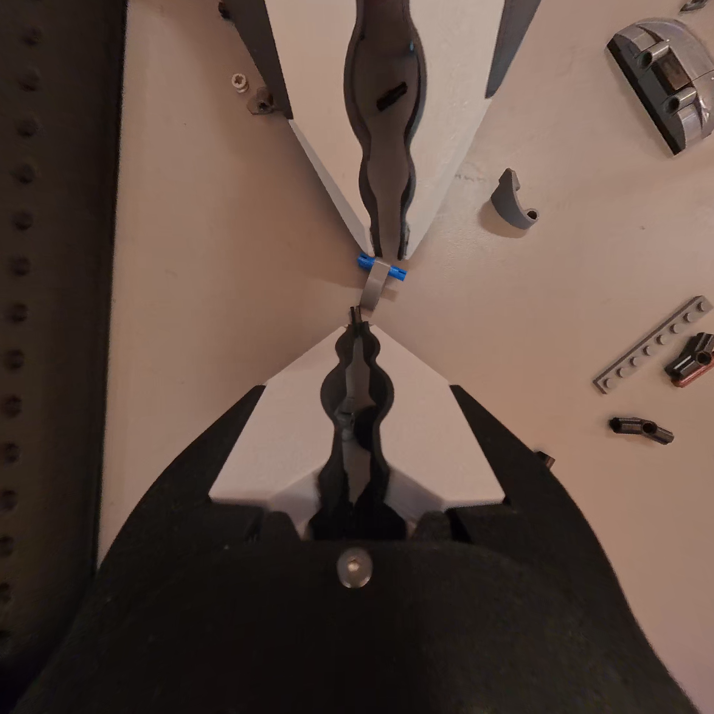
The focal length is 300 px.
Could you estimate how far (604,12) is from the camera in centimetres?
15.1

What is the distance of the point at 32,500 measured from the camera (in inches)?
5.67

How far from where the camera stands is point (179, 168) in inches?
6.37

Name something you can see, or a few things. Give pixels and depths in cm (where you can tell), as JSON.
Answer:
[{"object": "silver curved assembly", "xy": [667, 84], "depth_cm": 13.8}, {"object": "grey arch", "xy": [513, 205], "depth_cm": 14.1}, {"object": "black pin", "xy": [354, 317]}]

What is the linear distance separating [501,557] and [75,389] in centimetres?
19.2

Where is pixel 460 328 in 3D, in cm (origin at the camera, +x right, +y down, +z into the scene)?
(5.2, -1.4, 15.4)

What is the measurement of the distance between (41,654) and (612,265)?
33.4cm

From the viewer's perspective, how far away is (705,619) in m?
0.146

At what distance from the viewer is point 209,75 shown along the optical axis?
0.528 ft

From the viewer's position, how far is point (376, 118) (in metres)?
0.156

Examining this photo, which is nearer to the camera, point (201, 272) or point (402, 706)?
point (402, 706)

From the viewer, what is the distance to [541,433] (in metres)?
0.151

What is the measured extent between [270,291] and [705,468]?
0.231 meters

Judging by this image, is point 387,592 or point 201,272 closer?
point 387,592

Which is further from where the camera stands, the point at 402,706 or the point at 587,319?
the point at 587,319

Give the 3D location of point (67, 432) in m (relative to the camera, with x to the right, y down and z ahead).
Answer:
(-0.141, 0.037, 0.149)

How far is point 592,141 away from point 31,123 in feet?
0.888

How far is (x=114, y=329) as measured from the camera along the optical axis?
16.3cm
